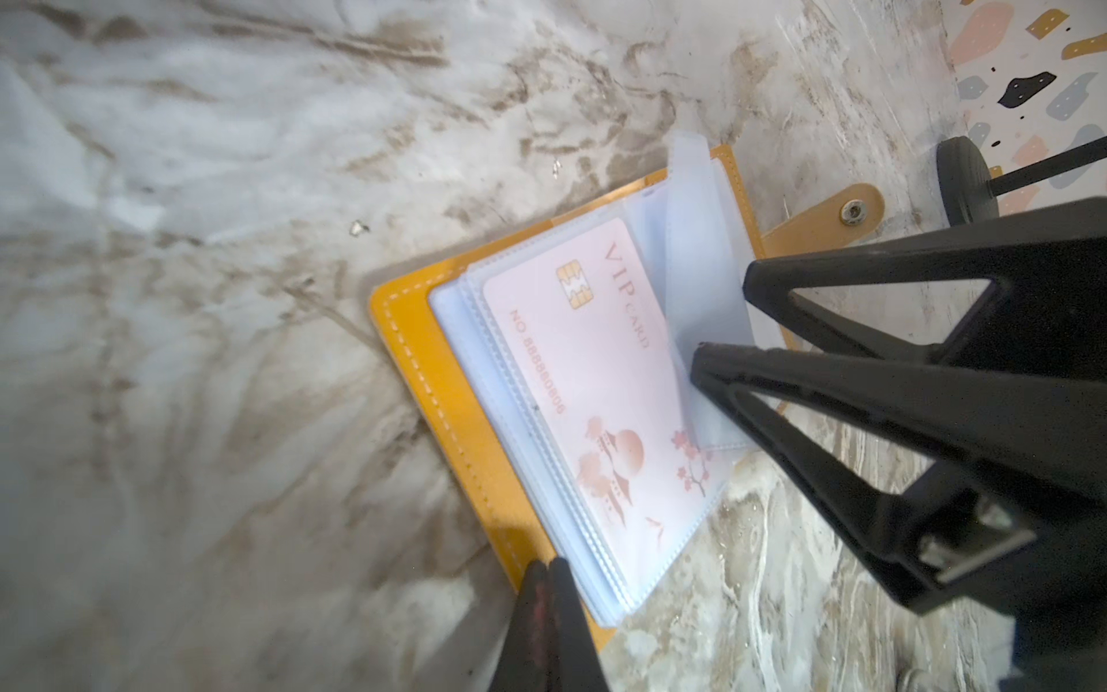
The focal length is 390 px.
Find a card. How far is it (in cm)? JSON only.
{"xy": [574, 308], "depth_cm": 10.3}
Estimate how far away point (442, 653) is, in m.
0.087
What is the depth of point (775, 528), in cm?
15.9
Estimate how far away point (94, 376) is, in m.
0.065
